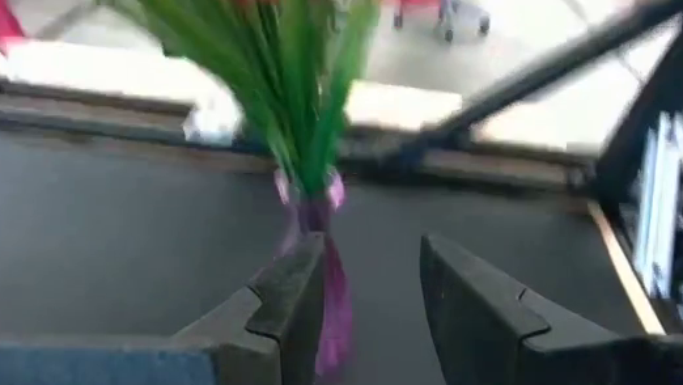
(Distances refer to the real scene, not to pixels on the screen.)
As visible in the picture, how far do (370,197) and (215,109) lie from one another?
0.202 meters

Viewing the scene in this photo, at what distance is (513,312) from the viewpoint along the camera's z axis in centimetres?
6.6

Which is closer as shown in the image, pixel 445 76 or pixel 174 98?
pixel 174 98

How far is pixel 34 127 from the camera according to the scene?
1.459 ft

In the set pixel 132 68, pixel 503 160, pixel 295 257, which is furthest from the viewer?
pixel 132 68

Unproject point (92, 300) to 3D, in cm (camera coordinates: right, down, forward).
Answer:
(-18.4, 8.0, 31.2)

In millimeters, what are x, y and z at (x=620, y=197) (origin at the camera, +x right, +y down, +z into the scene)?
(284, 5, 430)

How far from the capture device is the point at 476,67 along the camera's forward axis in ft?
8.319

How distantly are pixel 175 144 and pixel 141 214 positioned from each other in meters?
0.094

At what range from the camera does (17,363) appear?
3.4cm

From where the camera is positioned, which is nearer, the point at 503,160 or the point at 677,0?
the point at 677,0

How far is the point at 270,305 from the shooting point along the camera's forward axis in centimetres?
6.7

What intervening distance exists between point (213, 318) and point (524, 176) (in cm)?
43.1

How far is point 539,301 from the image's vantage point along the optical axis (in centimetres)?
7.0

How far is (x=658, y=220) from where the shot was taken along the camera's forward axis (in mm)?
375

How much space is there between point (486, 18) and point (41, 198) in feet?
10.592

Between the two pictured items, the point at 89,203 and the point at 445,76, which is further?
the point at 445,76

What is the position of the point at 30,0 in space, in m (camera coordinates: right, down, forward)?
(-1.967, -1.213, 2.612)

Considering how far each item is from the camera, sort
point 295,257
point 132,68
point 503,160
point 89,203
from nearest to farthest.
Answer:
point 295,257
point 89,203
point 503,160
point 132,68

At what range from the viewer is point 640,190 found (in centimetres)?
39.5

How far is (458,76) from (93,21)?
2216 mm

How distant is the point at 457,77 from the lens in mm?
2418

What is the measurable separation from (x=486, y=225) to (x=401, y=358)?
0.533 feet
